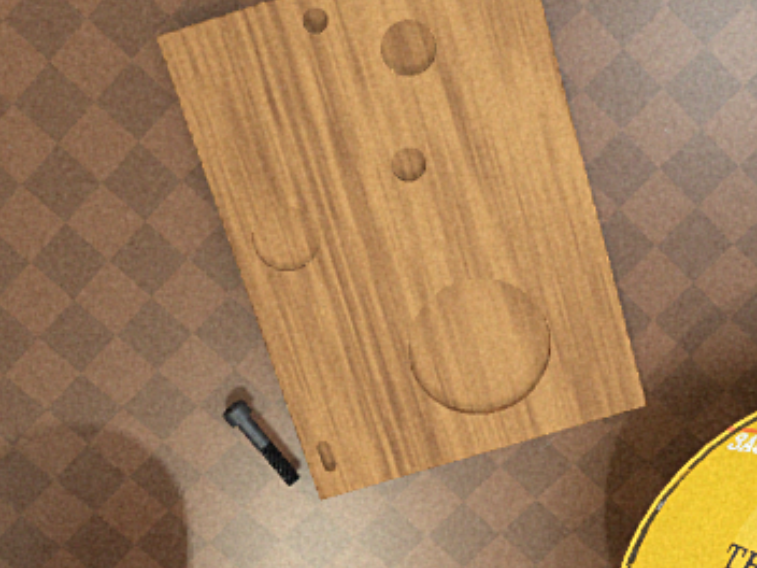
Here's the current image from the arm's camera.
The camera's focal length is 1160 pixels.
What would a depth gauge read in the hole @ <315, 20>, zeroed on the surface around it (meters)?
0.006 meters
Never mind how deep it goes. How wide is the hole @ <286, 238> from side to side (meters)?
0.022 meters
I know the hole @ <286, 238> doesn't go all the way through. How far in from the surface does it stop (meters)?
0.003 meters
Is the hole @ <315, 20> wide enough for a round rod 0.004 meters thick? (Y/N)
Y
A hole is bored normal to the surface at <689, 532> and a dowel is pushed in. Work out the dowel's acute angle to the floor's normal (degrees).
36 degrees
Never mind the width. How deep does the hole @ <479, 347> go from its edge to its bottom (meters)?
0.004 meters
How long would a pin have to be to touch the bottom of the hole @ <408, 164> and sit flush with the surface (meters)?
0.004 meters
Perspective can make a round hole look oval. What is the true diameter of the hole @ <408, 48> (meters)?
0.018 meters
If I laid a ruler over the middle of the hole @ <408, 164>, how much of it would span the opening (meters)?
0.011 meters
